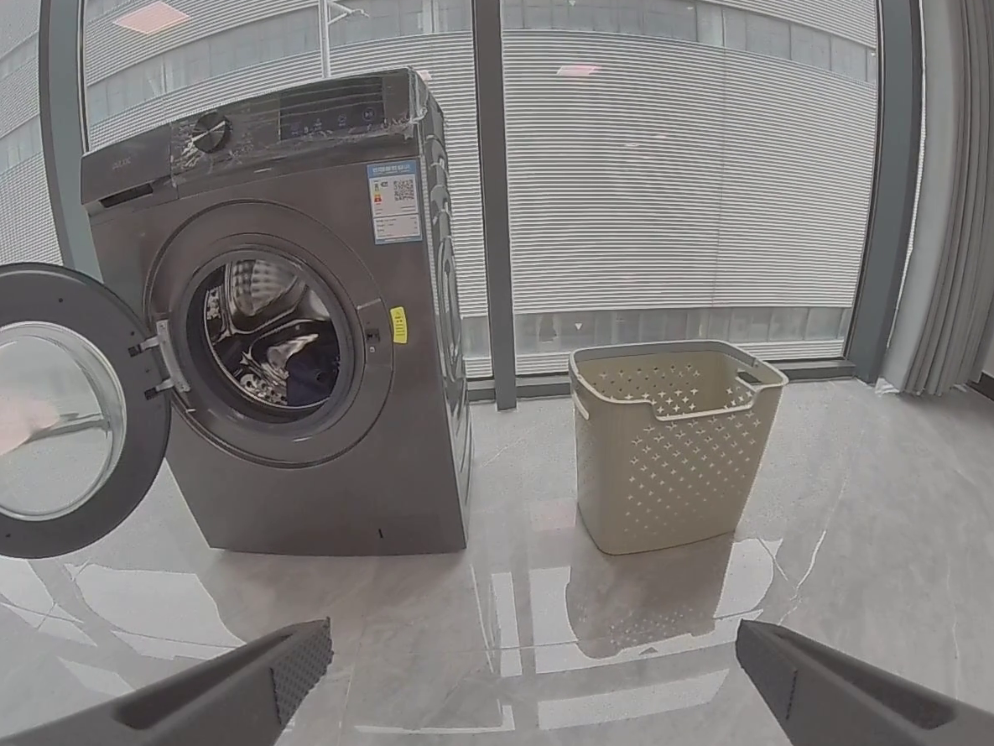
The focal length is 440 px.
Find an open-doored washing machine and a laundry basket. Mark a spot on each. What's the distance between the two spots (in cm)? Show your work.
Open-doored washing machine: pixel (222, 257), depth ≈ 55.9 cm
Laundry basket: pixel (675, 422), depth ≈ 69.2 cm
Gap across the image ≈ 74.5 cm
Depth gap = 69.2 − 55.9 = 13.3 cm
Distance = √(gap across the image² + depth gap²) = √(74.5² + 13.3²) = 75.7 cm
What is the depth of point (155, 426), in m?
0.60
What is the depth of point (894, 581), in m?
0.68
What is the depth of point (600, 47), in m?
1.04
